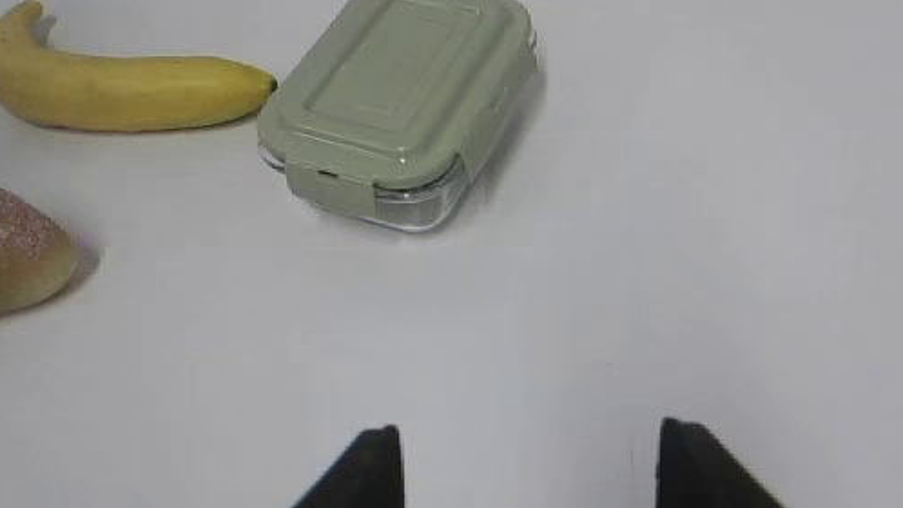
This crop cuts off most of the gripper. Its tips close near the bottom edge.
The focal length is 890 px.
1. In image terms, is the bread near (15, 260) left of the end effector? (yes/no)
Yes
2. how far is the bread near (15, 260) in front of gripper along the direction its pointing
27.8 cm
